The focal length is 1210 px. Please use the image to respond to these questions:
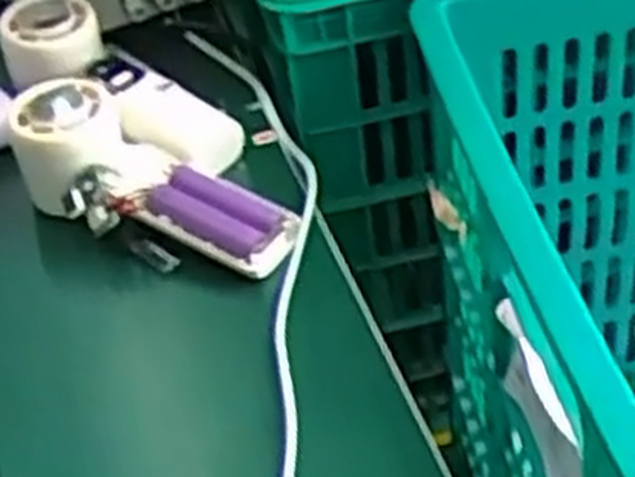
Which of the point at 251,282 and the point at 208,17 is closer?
the point at 251,282

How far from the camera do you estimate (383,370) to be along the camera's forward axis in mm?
562

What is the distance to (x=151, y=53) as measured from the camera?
72.0cm

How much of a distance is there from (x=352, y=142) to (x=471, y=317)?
0.133 meters

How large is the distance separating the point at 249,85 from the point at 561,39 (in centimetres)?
18.8

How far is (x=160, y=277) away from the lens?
24.42 inches

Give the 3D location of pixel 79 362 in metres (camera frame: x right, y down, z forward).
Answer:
(-0.124, 0.064, 0.629)

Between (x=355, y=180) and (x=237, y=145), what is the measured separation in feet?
0.469

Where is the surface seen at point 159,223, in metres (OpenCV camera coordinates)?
(-0.080, -0.007, 0.613)

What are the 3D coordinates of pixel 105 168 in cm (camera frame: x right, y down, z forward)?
(-11.0, -3.6, 63.0)

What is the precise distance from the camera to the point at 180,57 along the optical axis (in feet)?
2.394

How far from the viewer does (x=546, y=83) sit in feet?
2.411

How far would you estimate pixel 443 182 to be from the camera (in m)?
0.719

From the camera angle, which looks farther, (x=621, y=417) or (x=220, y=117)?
(x=220, y=117)

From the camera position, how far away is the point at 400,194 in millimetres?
786

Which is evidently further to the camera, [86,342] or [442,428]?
[442,428]

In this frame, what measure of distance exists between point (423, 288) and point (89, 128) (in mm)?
299

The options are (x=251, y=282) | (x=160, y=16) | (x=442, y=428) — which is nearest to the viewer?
(x=251, y=282)

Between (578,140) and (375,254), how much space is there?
0.498 feet

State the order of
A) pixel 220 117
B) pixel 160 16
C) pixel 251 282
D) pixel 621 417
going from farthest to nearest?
pixel 160 16 > pixel 220 117 > pixel 251 282 > pixel 621 417

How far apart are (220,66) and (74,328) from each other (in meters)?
0.206

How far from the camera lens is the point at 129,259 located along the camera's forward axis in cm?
62.4

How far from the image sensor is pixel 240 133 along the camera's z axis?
2.191ft
